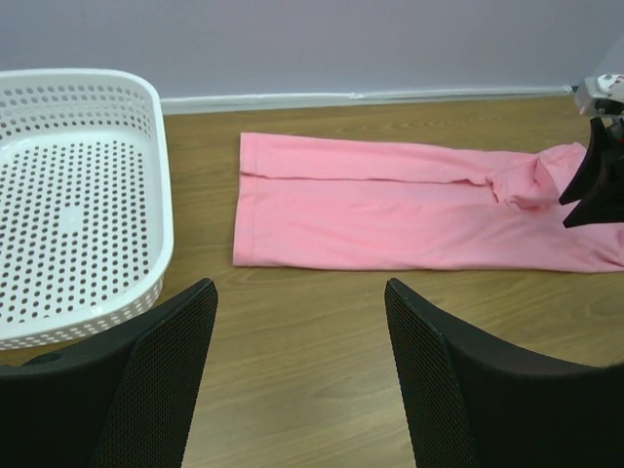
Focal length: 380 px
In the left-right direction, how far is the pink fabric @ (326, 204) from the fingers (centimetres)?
Right by 2.2 cm.

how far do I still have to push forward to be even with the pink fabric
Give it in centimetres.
28.6 cm.

